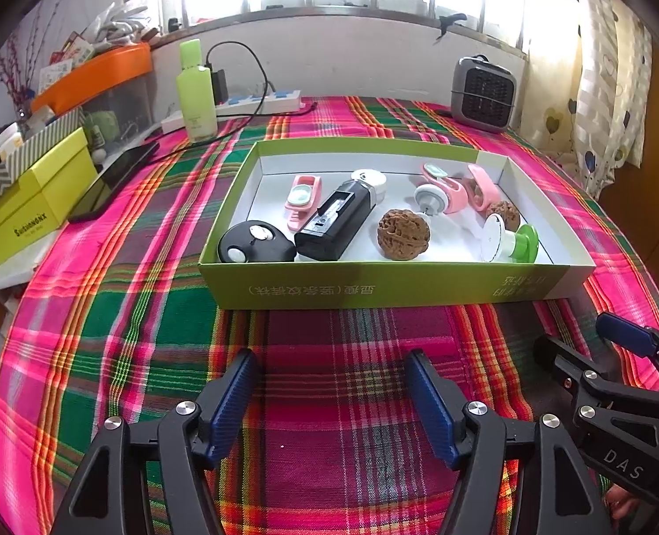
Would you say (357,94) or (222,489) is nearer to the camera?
(222,489)

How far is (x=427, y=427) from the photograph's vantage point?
8.1cm

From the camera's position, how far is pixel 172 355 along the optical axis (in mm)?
121

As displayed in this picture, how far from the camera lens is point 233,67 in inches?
17.99

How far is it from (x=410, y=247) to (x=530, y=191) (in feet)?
0.483

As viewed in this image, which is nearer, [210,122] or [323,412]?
[323,412]

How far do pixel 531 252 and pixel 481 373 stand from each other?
0.085 metres

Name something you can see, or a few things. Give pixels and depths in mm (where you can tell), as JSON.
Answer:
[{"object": "grey heater", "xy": [483, 93], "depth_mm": 335}, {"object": "charger", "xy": [261, 101], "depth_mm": 360}, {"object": "yellow box", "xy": [32, 205]}, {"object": "white round cap", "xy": [369, 179], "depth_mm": 189}, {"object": "dark phone", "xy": [114, 181], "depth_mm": 245}, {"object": "shallow green-and-white box", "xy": [393, 289], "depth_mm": 126}]

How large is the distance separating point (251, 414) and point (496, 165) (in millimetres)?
283

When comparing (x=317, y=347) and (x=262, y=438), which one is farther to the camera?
(x=317, y=347)

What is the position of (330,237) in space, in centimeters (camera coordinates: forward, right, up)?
(14.4, 0.0, 1.6)

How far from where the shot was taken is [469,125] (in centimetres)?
39.2

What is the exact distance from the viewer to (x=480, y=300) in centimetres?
13.7

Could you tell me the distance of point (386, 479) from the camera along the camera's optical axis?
0.083 meters

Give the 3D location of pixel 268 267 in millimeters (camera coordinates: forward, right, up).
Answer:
(113, -26, 0)

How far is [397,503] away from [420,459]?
0.073 feet

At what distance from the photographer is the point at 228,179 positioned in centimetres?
23.4

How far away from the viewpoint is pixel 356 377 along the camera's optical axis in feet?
0.379
